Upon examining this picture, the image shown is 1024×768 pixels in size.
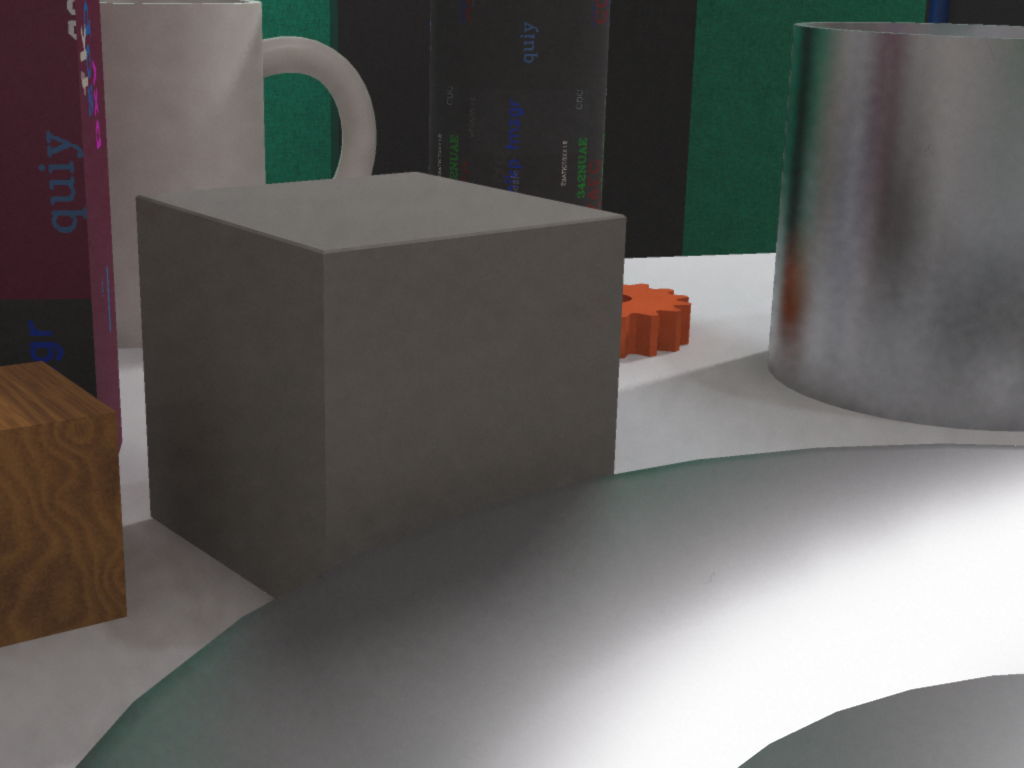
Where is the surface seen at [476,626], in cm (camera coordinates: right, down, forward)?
(-0.5, 3.1, 18.7)

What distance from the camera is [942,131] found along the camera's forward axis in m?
0.306

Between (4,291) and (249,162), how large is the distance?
0.468 ft

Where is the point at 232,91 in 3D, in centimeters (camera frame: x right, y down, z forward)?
(-7.1, -7.5, 36.9)

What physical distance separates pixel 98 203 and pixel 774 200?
2.870 metres

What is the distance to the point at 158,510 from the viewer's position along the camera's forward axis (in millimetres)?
254

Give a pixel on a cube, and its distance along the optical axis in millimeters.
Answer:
(368,360), 208 millimeters

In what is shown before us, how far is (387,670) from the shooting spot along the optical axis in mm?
174

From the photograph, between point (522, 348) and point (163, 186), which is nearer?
point (522, 348)

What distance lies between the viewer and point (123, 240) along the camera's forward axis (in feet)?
1.184

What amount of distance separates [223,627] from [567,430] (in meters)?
0.063

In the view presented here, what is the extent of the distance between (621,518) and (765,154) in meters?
2.873

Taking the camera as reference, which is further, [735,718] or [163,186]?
[163,186]

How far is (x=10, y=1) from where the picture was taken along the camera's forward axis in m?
0.233

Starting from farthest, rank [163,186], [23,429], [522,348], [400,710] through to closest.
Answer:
[163,186], [522,348], [23,429], [400,710]

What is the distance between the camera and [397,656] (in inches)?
6.97

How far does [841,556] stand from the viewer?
21.9 cm

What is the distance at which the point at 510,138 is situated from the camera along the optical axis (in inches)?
16.21
